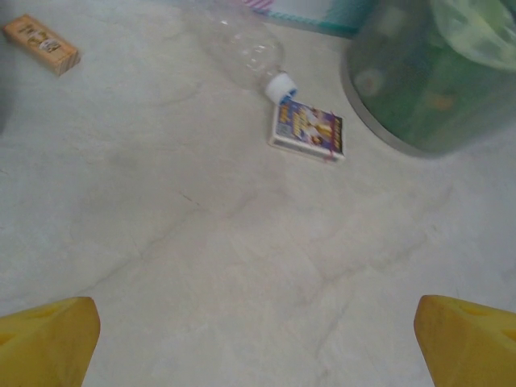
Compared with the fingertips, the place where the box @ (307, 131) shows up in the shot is higher.
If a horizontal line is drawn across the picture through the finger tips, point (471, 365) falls below it.
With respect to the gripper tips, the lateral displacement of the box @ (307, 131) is 0.060 m right.
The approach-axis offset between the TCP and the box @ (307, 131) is 0.280 m.
